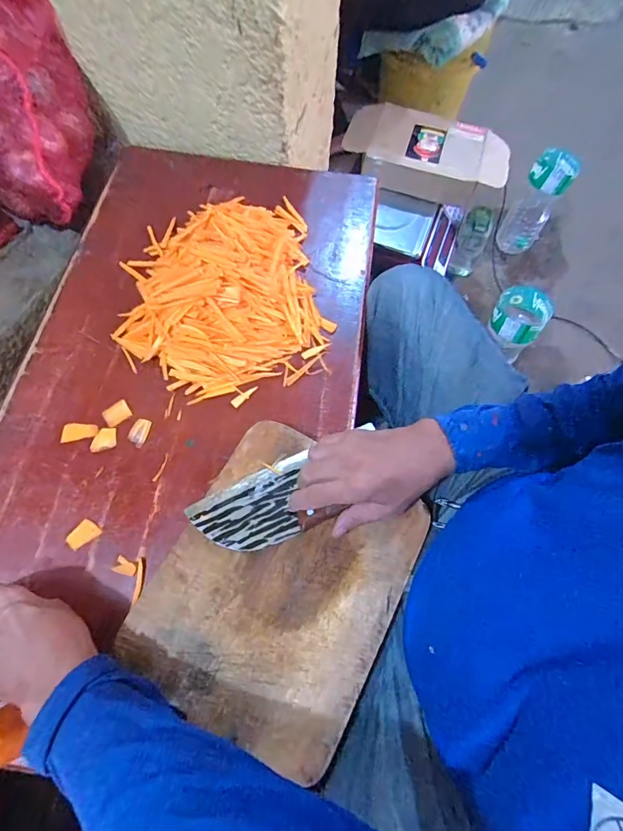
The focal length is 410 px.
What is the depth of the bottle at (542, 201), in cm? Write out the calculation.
Edge pixels: (567, 151), (502, 253)
Real size ≈ 33.1 cm
Size in pixels = sqrt((567 - 502)^2 + (253 - 151)^2) = 121 px
Distance from the camera = focal length * real size / size in pixels = 410 * 33.1 / 121 = 112.2 cm
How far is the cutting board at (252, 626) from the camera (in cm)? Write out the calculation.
Edge pixels: (423, 504), (268, 767)
Real size ≈ 32.3 cm
Size in pixels = sqrt((423 - 268)^2 + (767 - 504)^2) = 305 px
Distance from the camera = focal length * real size / size in pixels = 410 * 32.3 / 305 = 43.4 cm
